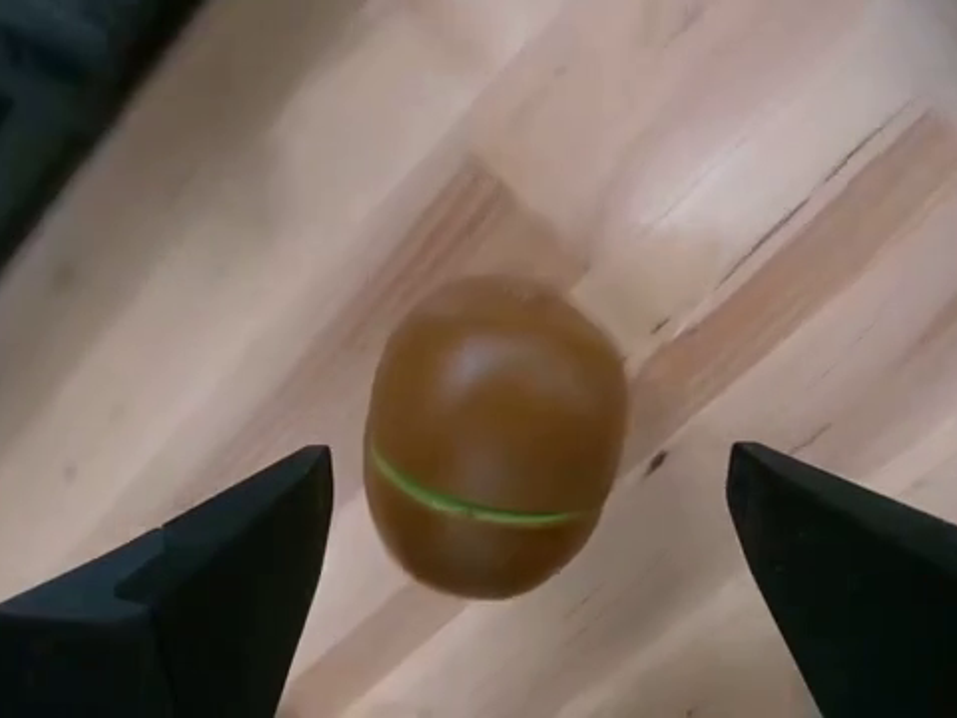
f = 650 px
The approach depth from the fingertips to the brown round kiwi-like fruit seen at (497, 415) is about 6mm.
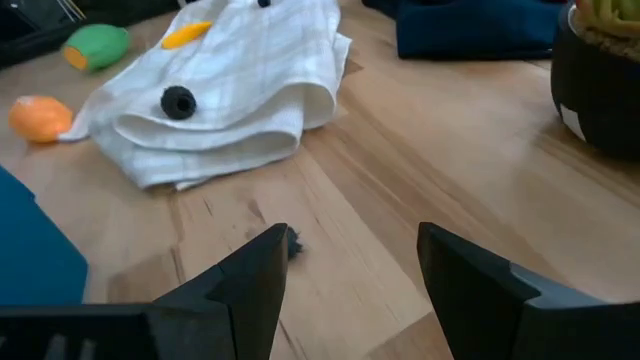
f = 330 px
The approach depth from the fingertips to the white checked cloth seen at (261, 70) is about 181mm.
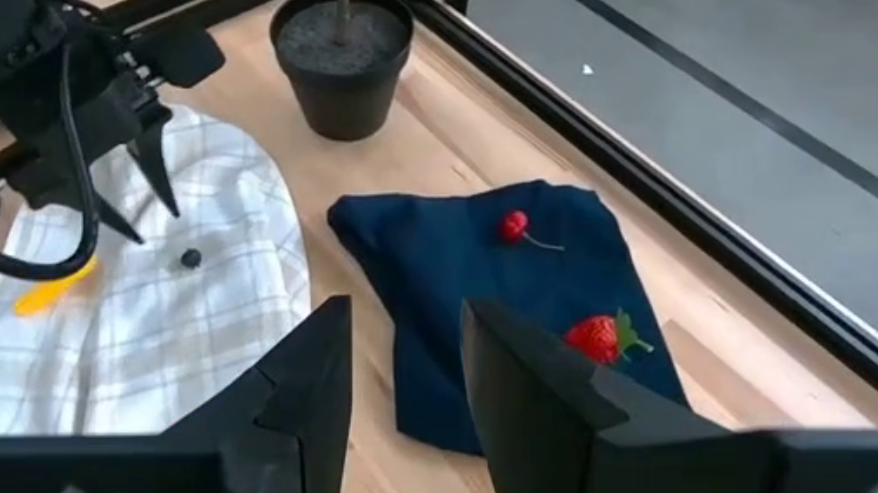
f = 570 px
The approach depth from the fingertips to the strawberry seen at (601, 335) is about 239mm.
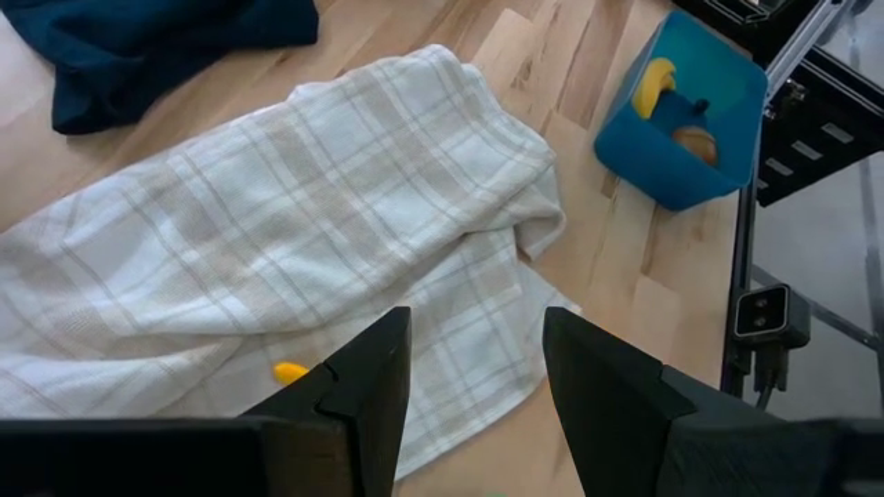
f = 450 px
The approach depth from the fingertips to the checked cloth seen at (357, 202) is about 207mm.
